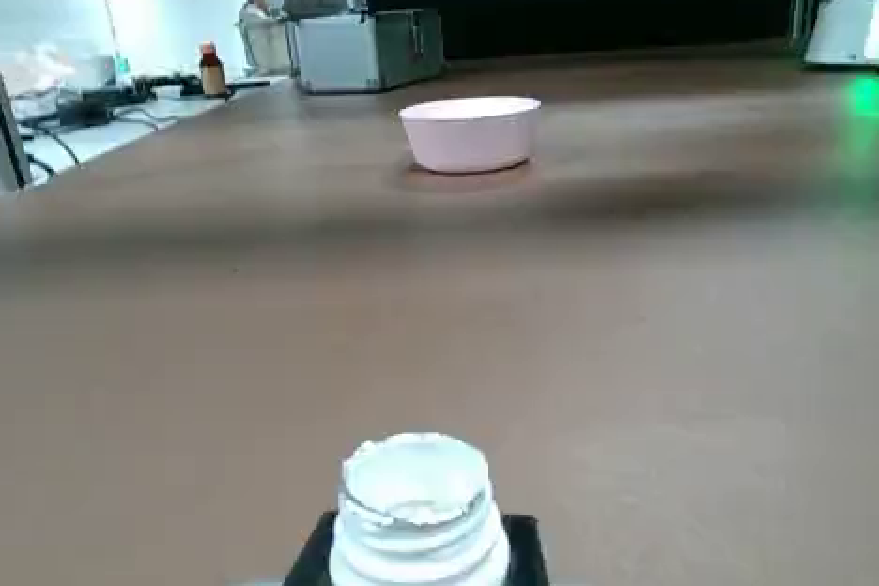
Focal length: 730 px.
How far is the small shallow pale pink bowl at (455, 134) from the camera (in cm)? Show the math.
True size ≈ 10.5 cm
Edge pixels: (407, 139), (535, 131)
Size in pixels = √((535 − 407)² + (139 − 131)²) = 128 px
Distance from the camera = focal length × true size ÷ size in pixels = 730 × 10.5 ÷ 128 = 59.9 cm
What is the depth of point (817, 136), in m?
0.633
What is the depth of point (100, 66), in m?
1.475
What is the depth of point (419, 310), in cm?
34.1
